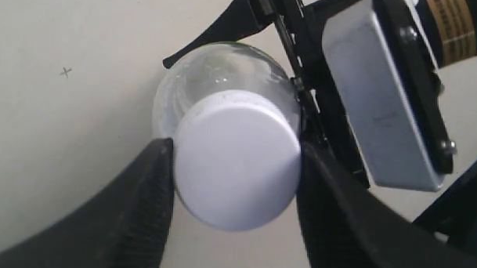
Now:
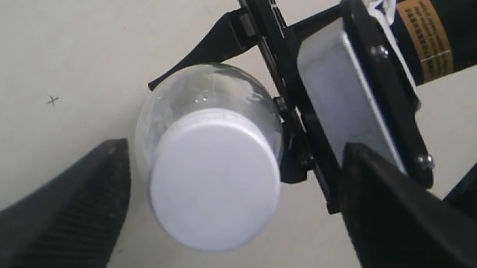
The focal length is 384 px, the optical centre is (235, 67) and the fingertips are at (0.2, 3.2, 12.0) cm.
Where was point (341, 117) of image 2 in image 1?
[366, 99]
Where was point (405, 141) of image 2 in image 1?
[429, 126]
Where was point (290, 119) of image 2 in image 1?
[305, 100]
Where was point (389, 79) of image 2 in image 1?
[416, 62]
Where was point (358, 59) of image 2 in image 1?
[386, 41]
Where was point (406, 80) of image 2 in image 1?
[430, 62]
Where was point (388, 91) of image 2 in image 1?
[415, 73]
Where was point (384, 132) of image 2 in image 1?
[409, 116]
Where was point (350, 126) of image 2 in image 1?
[374, 109]
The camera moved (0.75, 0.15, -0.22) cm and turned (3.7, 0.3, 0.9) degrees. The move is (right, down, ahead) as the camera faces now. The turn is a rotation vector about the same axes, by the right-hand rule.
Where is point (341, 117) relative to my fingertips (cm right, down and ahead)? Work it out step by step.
In image 1: (366, 99)
Lens distortion: small
Without the rotation = (366, 99) rotated by (-3.7, -0.3, -0.9) degrees = (365, 122)
Parallax in x = 365 − 341 = 24 px
Pixels from centre = 365 − 235 = 130 px
Depth = (focal length × move right − pixels from centre × move ahead) / parallax = (384 × 0.75 − 130 × (-0.22)) / 24 = (288 − (-28.6)) / 24 = 316.6 / 24 = 13.2 cm
Right of the camera = (x − centre x) × depth / focal length = (341 − 235) × 13.2 / 384 = 3.6 cm
Down from the camera = (y − centre y) × depth / focal length = (117 − 67) × 13.2 / 384 = 1.7 cm
From the fingertips = (right, down, depth) − fingertips = (3.6, 1.7, 13.2) − (0.2, 3.2, 12.0) = (3.4, -1.5, 1.2) cm
Between the fingers? no
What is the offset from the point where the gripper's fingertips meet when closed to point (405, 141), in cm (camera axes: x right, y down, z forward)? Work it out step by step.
In image 1: (429, 126)
Lens distortion: small
Without the rotation = (429, 126) rotated by (-3.7, -0.3, -0.9) degrees = (430, 148)
Parallax in x = 430 − 405 = 25 px
Pixels from centre = 430 − 235 = 195 px
Depth = (focal length × move right − pixels from centre × move ahead) / parallax = (384 × 0.75 − 195 × (-0.22)) / 25 = (288 − (-42.9)) / 25 = 330.9 / 25 = 13.2 cm
Right of the camera = (x − centre x) × depth / focal length = (405 − 235) × 13.2 / 384 = 5.8 cm
Down from the camera = (y − centre y) × depth / focal length = (141 − 67) × 13.2 / 384 = 2.5 cm
From the fingertips = (right, down, depth) − fingertips = (5.8, 2.5, 13.2) − (0.2, 3.2, 12.0) = (5.6, -0.7, 1.2) cm
Between the fingers? no
